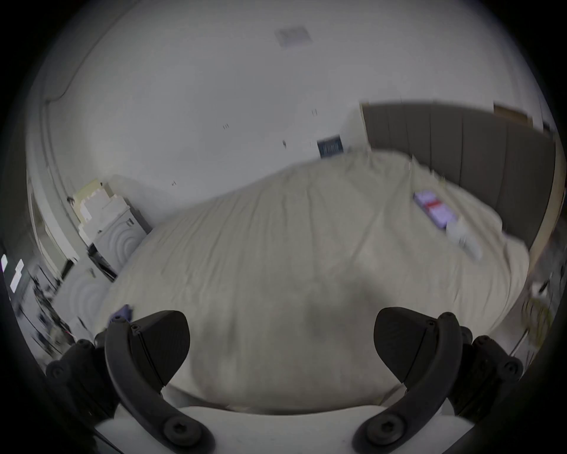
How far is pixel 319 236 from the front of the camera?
471 mm

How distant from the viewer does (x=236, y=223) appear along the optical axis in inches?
27.88

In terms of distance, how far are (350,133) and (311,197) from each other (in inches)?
30.48

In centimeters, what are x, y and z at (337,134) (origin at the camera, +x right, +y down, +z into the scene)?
(38.4, -66.2, 104.8)

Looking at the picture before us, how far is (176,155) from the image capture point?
1.08 m

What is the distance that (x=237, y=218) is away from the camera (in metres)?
0.75

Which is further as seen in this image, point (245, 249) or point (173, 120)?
point (173, 120)

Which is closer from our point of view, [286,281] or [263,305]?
[263,305]

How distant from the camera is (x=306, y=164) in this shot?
1.03 metres

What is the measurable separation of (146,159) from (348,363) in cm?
174.8

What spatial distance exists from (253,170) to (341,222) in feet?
3.00

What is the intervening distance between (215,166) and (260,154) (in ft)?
1.19

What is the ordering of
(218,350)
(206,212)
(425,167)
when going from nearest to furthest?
(218,350), (425,167), (206,212)

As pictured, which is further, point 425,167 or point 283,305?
point 425,167

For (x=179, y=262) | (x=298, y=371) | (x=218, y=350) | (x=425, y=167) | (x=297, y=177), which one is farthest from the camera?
(x=297, y=177)

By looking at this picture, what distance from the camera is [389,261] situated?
0.32m

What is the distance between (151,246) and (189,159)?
71.4 cm

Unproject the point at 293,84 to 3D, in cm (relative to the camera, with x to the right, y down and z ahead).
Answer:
(6.4, -94.6, 84.8)

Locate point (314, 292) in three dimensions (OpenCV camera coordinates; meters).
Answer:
(0.067, 0.141, 0.343)

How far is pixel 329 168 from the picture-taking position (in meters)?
0.84

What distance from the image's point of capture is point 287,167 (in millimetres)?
1135

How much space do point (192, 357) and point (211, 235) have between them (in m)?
0.52

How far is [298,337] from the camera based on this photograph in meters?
0.28
